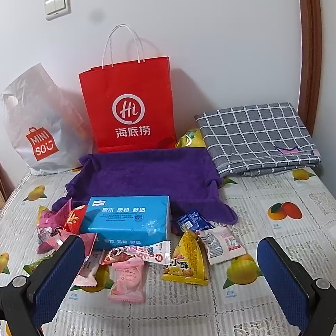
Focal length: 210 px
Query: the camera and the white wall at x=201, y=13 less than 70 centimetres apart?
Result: yes
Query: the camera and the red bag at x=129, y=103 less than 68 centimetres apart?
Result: yes
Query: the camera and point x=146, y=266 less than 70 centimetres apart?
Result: yes
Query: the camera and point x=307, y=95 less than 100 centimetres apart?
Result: yes
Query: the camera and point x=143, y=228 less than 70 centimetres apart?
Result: yes
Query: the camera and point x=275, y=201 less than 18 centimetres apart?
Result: no
